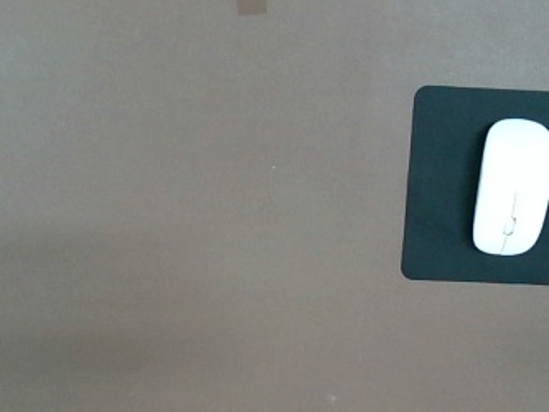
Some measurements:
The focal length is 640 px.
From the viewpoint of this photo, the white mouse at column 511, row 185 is 20.4 inches away.
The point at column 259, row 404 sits 22.1 inches from the camera.
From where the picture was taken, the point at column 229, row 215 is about 21.4 inches away.
